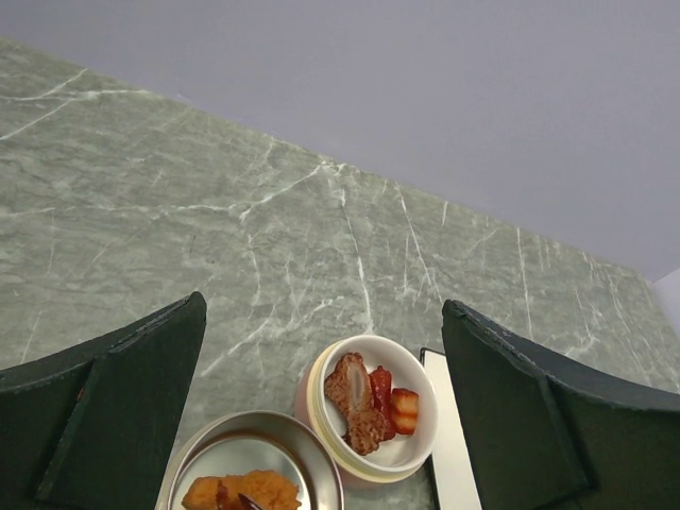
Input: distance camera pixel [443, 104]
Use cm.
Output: 53.8 centimetres
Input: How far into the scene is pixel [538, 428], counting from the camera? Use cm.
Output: 7.7 centimetres
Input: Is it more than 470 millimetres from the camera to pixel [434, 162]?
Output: Yes
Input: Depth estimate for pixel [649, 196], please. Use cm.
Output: 66.9 centimetres
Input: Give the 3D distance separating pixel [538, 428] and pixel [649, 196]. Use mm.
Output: 767 millimetres
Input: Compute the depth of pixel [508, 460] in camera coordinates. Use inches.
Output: 3.6 inches
